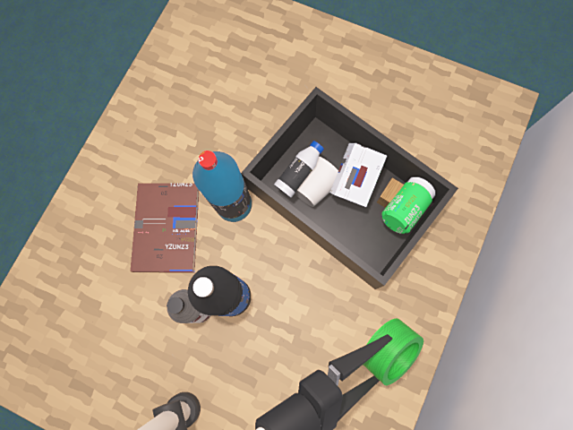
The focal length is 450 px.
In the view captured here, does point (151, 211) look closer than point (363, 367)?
No

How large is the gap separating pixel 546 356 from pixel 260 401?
56.5 cm

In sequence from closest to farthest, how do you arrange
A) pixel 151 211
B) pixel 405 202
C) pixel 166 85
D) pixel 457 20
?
pixel 405 202 < pixel 151 211 < pixel 166 85 < pixel 457 20

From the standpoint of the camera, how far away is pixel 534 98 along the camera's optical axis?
1.11 meters

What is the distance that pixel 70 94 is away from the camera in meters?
2.03

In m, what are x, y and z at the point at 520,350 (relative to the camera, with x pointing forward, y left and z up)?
(0.784, -0.408, -0.236)

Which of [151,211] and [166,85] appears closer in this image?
[151,211]

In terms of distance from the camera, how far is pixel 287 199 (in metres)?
1.07

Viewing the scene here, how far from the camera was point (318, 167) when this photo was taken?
1.00 metres

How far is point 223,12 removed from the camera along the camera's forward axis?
1196 millimetres

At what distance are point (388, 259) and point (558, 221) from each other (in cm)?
34.5

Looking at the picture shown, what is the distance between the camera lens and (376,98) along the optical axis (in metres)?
1.12

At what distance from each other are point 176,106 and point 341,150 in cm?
43.0

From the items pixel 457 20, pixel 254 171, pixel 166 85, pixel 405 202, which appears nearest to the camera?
pixel 405 202

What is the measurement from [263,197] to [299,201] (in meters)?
0.10

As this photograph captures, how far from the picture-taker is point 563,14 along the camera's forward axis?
2.04 meters

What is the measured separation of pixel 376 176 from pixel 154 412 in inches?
25.19

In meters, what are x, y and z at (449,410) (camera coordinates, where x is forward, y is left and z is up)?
(0.968, -0.351, -0.421)

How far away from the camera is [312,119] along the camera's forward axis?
3.622 ft

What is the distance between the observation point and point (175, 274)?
3.417 ft

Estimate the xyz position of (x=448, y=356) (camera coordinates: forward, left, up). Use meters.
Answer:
(1.115, -0.402, -0.351)

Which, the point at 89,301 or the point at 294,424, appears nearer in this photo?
the point at 294,424

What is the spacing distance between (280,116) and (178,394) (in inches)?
26.82
